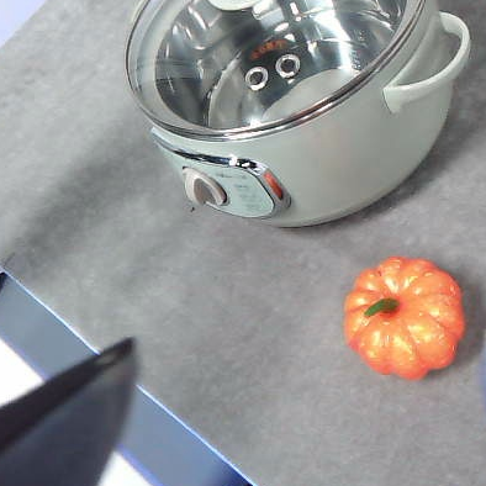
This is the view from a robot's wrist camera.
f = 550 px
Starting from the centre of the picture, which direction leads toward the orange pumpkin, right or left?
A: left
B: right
B
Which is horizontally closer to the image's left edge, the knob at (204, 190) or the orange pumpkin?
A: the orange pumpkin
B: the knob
B
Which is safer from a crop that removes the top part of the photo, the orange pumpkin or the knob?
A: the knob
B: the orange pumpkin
B
